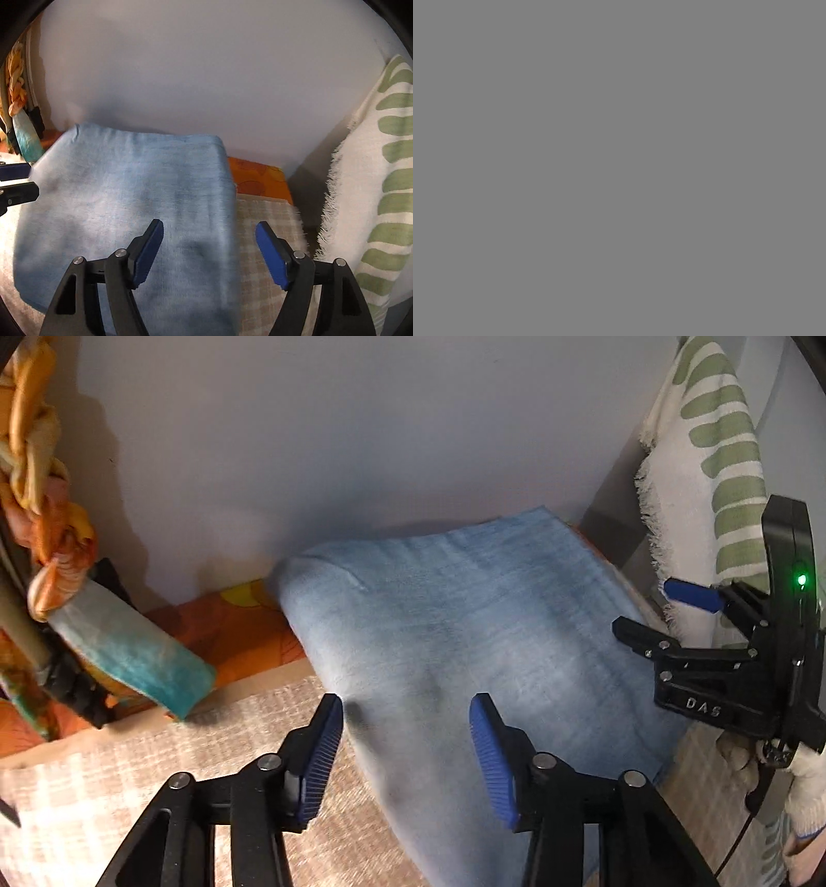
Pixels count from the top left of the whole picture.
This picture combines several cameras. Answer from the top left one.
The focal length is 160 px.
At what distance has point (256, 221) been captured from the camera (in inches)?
10.38

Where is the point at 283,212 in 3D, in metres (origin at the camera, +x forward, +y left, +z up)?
(0.289, -0.150, -0.068)

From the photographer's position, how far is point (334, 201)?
9.38 inches

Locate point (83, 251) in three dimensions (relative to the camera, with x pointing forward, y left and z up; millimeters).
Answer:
(140, 157, -93)

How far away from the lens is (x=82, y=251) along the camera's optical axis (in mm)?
140

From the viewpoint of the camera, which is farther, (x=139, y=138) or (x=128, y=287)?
(x=139, y=138)

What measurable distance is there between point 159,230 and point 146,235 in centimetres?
1.4

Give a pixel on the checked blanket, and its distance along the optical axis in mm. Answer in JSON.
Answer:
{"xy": [252, 276], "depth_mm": 217}

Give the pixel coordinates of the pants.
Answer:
[129, 207]

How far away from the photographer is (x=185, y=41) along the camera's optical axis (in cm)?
14.0

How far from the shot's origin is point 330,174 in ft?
0.854

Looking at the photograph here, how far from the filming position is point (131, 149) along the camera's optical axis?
7.93 inches

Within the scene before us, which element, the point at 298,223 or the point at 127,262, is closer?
the point at 127,262

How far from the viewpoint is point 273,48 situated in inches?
5.57

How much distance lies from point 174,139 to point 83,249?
0.643 feet

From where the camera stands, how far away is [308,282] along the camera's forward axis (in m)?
0.050

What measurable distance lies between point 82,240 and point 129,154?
0.136 meters

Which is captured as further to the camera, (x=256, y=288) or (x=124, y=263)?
(x=256, y=288)
